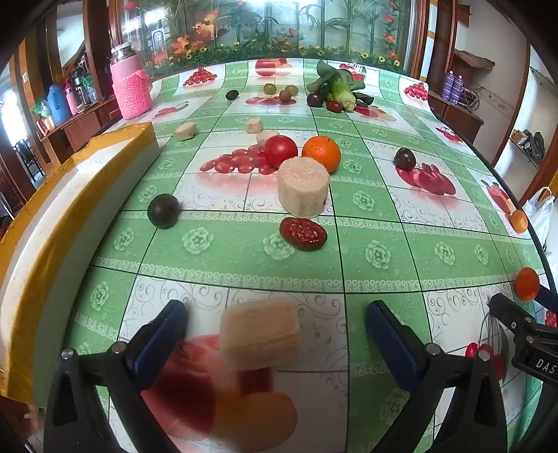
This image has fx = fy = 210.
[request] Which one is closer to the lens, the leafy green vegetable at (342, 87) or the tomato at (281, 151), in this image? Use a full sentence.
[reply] Looking at the leafy green vegetable at (342, 87) and the tomato at (281, 151), the camera sits closer to the tomato.
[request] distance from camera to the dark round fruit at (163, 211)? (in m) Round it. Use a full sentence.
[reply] The camera sees the dark round fruit at (163, 211) at a depth of 0.14 m.
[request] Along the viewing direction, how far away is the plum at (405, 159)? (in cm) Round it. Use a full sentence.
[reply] In camera coordinates, the plum at (405, 159) has a depth of 19 cm.
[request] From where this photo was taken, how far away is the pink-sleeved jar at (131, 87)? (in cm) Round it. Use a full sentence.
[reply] Along the camera's viewing axis, the pink-sleeved jar at (131, 87) is 28 cm out.
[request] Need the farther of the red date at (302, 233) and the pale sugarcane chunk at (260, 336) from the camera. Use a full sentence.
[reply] Seen from the camera, of the red date at (302, 233) and the pale sugarcane chunk at (260, 336) the further one is the red date.
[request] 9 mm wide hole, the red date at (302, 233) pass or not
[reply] No.
